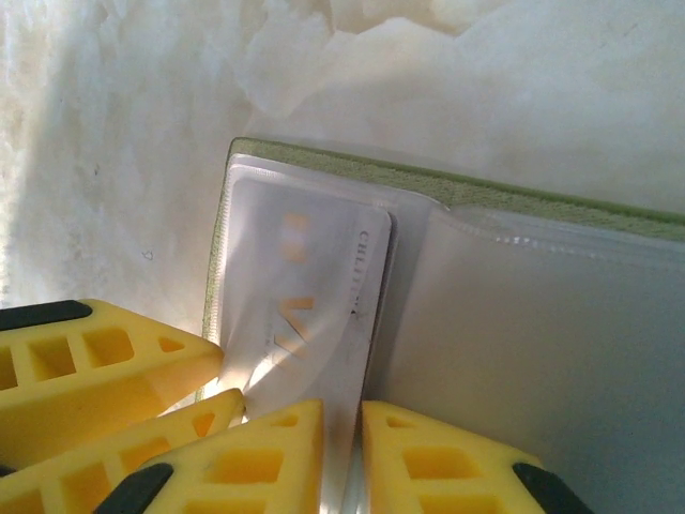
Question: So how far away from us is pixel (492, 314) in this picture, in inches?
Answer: That's 3 inches.

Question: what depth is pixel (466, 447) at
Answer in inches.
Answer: Depth: 3 inches.

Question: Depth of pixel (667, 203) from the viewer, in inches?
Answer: Roughly 3 inches from the viewpoint.

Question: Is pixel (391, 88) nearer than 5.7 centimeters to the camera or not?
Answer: No.

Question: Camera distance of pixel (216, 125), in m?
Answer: It's about 0.14 meters away.

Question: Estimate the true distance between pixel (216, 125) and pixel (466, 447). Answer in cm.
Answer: It's about 12 centimeters.

